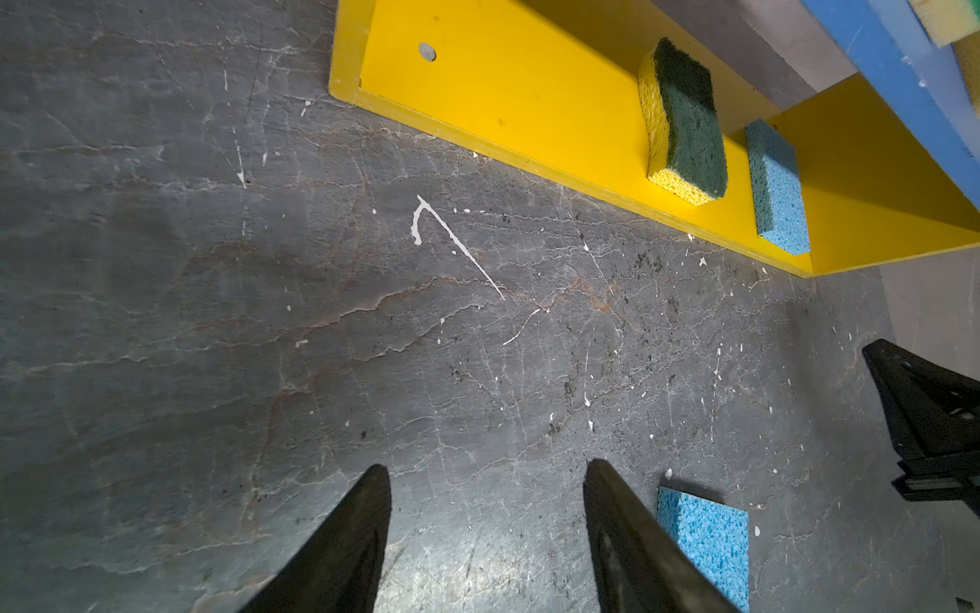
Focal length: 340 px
- Do we move right or left to line up with the floor sponge at (689,169)?
- Right
- How far above or below the gripper's pointing line does the blue sponge at (777,194) sit in the in-hand camera, in centimetres?
- Up by 1.6 centimetres
- How far past the fingertips, in the pointing direction, is the floor sponge at (689,169), in centimetres?
- 20.2 centimetres
- how far do I still have to push forward to be even with the blue sponge at (777,194)
Use centimetres.
- 28.1 centimetres
- what's the side-to-side gap from the fingers to the blue sponge at (777,194)
Use centimetres.
- Right by 28.6 centimetres
